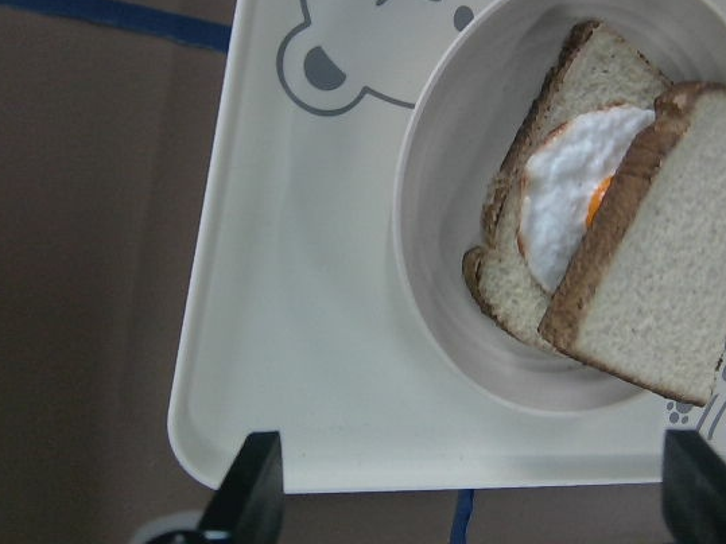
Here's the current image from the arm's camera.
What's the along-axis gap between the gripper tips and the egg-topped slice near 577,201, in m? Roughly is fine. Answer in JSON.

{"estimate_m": 0.10}

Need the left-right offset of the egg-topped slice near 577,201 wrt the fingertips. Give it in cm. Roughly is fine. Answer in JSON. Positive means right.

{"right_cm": 5}

